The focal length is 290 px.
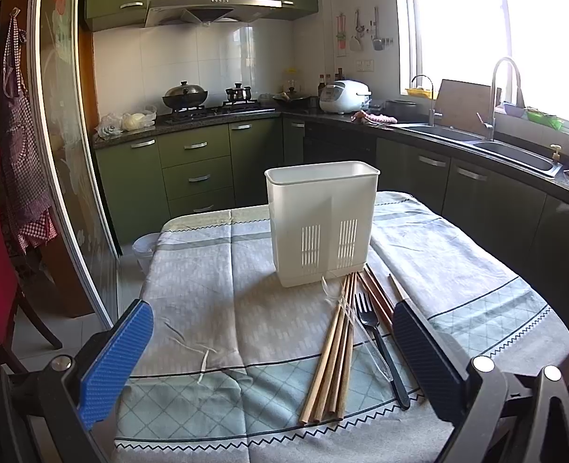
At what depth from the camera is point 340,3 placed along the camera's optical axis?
5.535ft

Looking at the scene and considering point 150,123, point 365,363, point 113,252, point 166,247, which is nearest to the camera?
point 365,363

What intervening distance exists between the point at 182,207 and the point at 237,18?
1577 millimetres

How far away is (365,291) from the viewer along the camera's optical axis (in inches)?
15.57

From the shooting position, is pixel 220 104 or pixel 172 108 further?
pixel 220 104

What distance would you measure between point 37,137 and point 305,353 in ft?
2.920

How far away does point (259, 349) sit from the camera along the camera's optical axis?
312 millimetres

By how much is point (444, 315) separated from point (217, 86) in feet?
7.546

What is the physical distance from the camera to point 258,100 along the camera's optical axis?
2.287 metres

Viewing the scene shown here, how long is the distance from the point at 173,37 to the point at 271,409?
7.863ft

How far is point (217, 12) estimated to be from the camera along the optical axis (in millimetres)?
1578

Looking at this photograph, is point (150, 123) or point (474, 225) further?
point (150, 123)

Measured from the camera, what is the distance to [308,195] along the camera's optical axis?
0.343 metres

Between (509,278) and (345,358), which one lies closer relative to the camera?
(345,358)

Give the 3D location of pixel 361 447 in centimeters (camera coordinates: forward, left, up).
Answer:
(20.2, -7.1, -19.5)

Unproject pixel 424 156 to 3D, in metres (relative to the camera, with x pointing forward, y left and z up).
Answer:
(1.033, -0.561, 0.294)

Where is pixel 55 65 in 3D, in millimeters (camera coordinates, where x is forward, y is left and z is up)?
(719, 892, 647)

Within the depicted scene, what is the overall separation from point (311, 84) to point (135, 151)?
1505 mm

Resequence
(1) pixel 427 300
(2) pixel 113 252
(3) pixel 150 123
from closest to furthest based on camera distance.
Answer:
(1) pixel 427 300 → (2) pixel 113 252 → (3) pixel 150 123

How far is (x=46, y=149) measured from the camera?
610 millimetres

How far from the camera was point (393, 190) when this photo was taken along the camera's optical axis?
123.6cm

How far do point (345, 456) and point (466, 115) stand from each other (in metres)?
1.561

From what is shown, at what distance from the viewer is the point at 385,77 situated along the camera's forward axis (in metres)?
1.666
